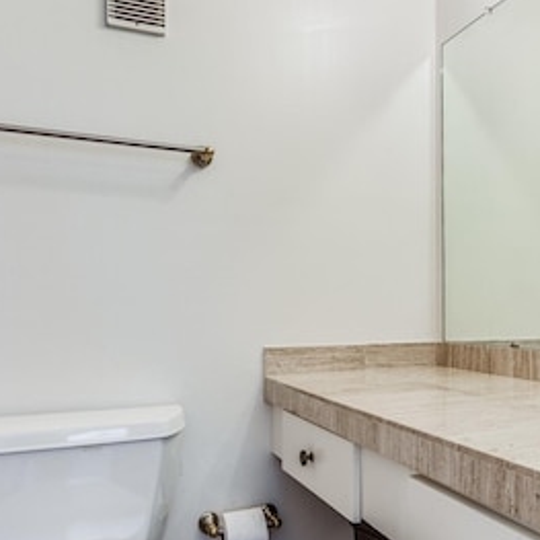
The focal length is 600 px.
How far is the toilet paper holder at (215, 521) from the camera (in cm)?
160.3
